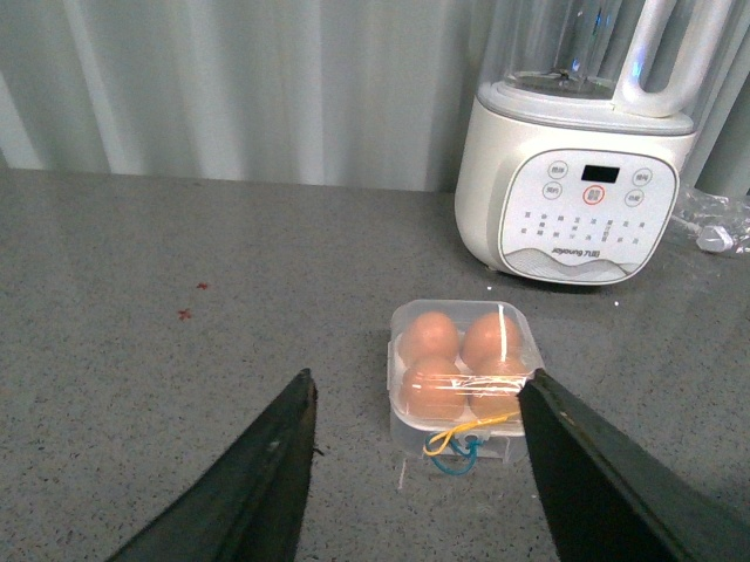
The distance separating the egg at (x=430, y=391) from the fingertips is 7 inches.
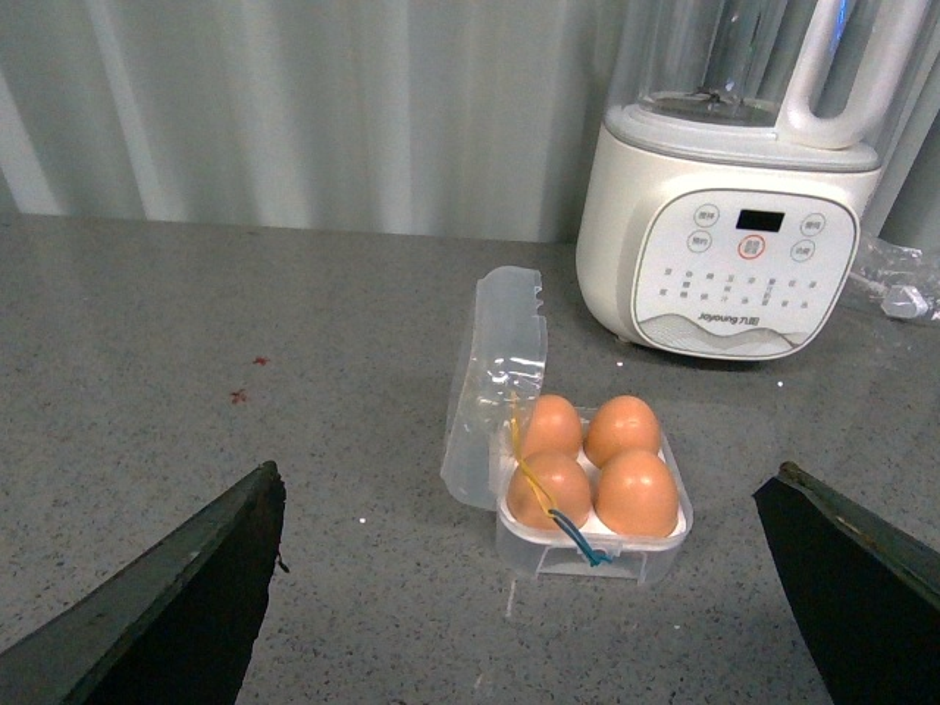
The distance separating the egg at (x=638, y=492) from the fingertips is 8 inches.
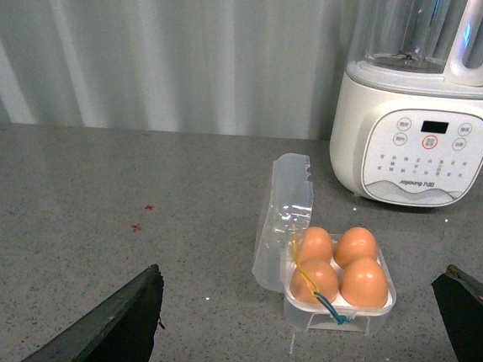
The distance separating the egg at (x=365, y=286) from the fingertips is 8 inches.
